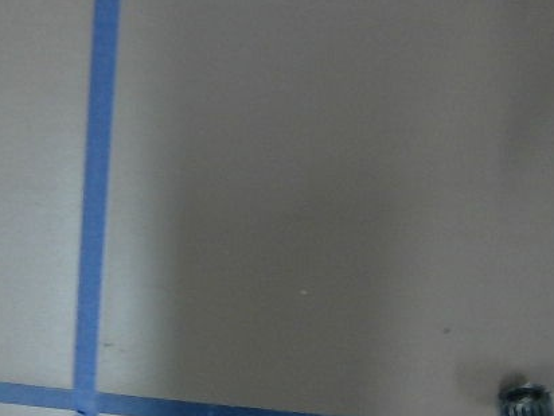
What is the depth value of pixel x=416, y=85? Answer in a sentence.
The camera is separated from pixel x=416, y=85 by 24.4 cm.
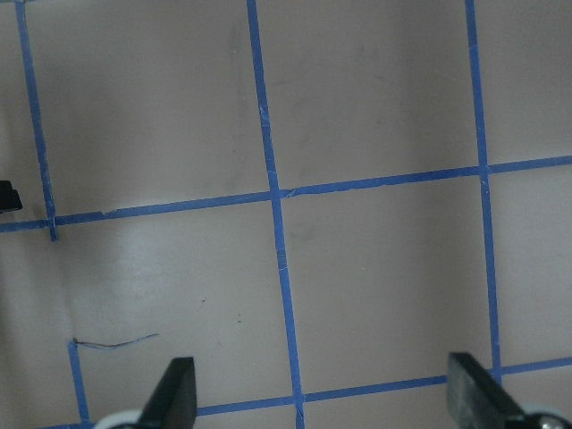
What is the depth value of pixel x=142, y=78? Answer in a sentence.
The camera is separated from pixel x=142, y=78 by 44.6 cm.
